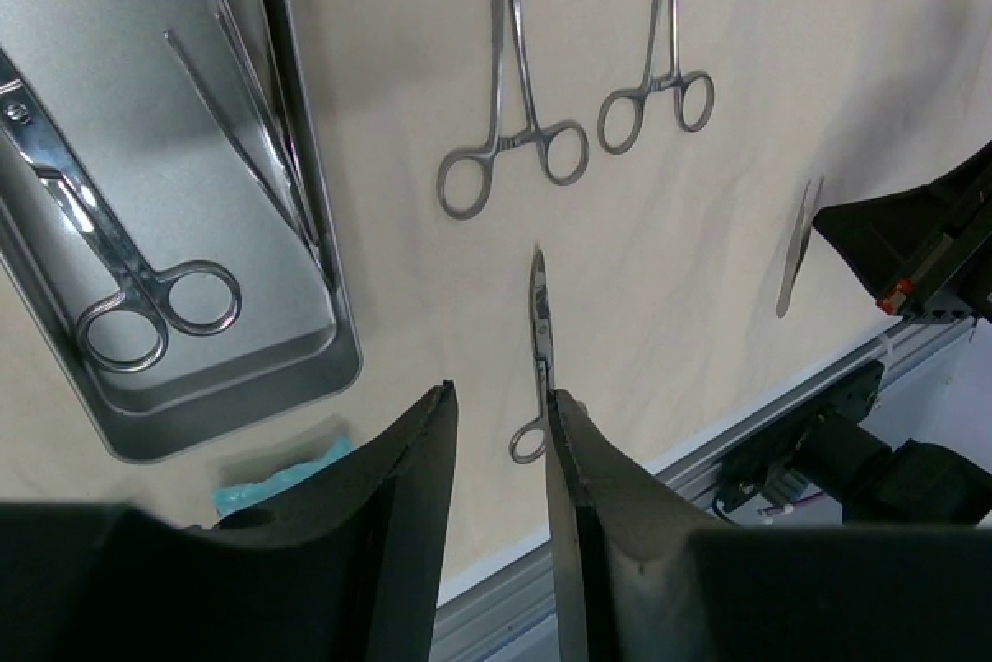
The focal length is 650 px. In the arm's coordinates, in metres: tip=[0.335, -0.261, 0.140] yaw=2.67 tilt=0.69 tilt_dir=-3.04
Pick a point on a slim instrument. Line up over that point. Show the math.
Slim instrument: at (264, 180)
Where the gripper would land: (322, 232)
Gap right in the picture ≈ -0.016 m
Gap up in the picture ≈ 0.022 m
Picture right, in the arm's axes = (cos(yaw), sin(yaw)) = (cos(2.67), sin(2.67)) = (-0.891, 0.454)
Picture up, in the arm's axes = (-sin(yaw), cos(yaw)) = (-0.454, -0.891)
Move = gap right * picture right + gap up * picture up = -0.016 * (-0.891, 0.454) + 0.022 * (-0.454, -0.891) = (0.004, -0.027) m
New position = tip + move = (0.335, -0.261) + (0.004, -0.027) = (0.339, -0.288) m
Distance to move = sqrt(0.004^2 + (-0.027)^2) = 0.027 m
Lined up to begin with (within 0.02 m)? 0.027 >= 0.02, so no
